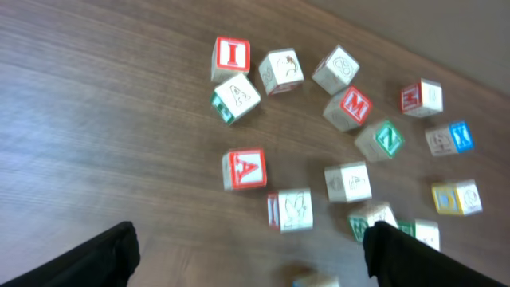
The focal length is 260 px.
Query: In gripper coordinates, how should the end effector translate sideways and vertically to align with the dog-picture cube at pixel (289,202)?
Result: To line the gripper up with the dog-picture cube at pixel (289,202) in its own frame, it should move 2.9 centimetres right and 6.5 centimetres down.
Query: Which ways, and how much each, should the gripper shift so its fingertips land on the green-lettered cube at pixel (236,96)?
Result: That's 1.6 centimetres left, 1.2 centimetres up and 14.2 centimetres forward.
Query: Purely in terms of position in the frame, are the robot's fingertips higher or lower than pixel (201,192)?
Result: In the frame, the robot's fingertips appear lower than pixel (201,192).
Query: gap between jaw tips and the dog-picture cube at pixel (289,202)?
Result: Something like 12.3 centimetres.
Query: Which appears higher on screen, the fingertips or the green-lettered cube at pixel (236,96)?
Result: The green-lettered cube at pixel (236,96) is higher in the photo.
